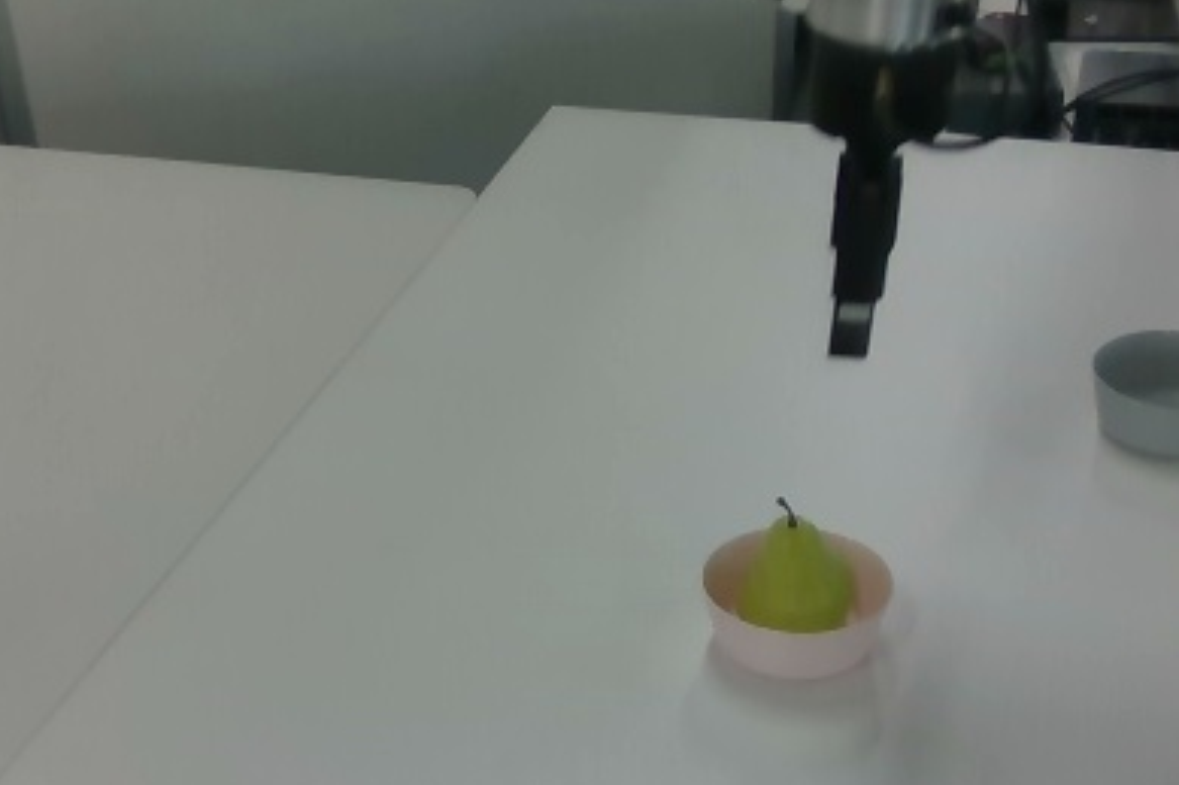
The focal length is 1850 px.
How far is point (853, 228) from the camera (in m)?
0.956
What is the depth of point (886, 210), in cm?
94.9
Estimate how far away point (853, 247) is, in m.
0.961
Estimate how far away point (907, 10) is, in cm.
91.6
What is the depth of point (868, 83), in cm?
94.6
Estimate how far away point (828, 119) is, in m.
0.970
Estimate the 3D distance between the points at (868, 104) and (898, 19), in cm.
4.8
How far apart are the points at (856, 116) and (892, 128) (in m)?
0.020
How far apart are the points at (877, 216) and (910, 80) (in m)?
0.070
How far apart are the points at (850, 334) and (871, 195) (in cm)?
8.5
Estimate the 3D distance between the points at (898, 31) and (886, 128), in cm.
5.3
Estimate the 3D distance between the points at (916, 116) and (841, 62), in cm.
4.9
